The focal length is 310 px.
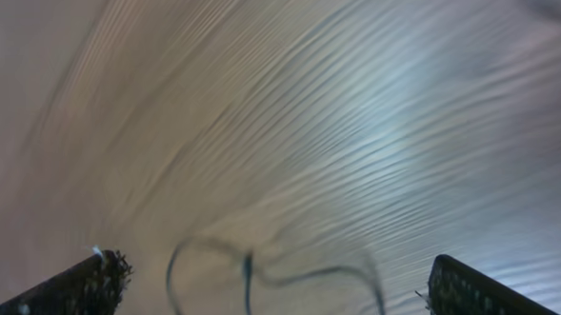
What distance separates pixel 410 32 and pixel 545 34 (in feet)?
0.312

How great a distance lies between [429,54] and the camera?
26.8 cm

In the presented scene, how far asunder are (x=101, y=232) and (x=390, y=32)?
0.602m

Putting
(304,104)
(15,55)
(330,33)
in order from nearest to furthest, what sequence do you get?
(330,33) → (304,104) → (15,55)

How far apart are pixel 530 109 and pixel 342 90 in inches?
6.12

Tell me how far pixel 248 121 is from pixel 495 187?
26.0 centimetres

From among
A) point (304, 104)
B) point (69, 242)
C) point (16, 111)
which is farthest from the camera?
point (69, 242)

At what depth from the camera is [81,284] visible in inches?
2.91

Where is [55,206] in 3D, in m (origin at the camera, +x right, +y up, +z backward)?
(-0.487, -0.107, -0.667)

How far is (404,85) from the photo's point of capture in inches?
11.14

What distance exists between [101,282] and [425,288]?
315 millimetres

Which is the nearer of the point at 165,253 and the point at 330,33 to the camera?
the point at 330,33

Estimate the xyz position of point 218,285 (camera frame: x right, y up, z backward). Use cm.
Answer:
(-9.2, -18.9, -45.8)

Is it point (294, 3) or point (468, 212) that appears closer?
point (468, 212)

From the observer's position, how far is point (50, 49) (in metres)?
0.492

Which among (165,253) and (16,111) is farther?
(16,111)

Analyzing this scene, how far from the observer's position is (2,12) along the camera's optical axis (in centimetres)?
41.8

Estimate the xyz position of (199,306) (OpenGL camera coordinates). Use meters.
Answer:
(-0.128, -0.237, -0.490)

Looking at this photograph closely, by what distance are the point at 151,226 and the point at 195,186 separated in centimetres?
13.7

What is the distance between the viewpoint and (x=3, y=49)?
0.454 meters

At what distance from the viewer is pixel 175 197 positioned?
467 mm

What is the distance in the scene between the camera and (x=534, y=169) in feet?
0.812

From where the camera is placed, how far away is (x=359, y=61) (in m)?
0.298
